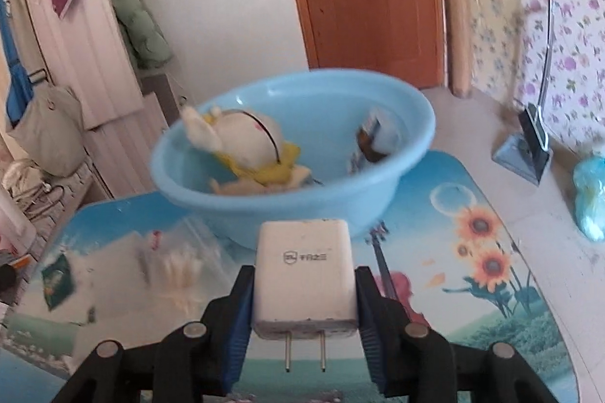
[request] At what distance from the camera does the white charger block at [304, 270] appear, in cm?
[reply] 10.8 cm
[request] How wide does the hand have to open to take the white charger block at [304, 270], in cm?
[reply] 3.6 cm
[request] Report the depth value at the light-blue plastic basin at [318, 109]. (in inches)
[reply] 13.4 in
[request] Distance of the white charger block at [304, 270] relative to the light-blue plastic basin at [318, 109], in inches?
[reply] 10.5 in
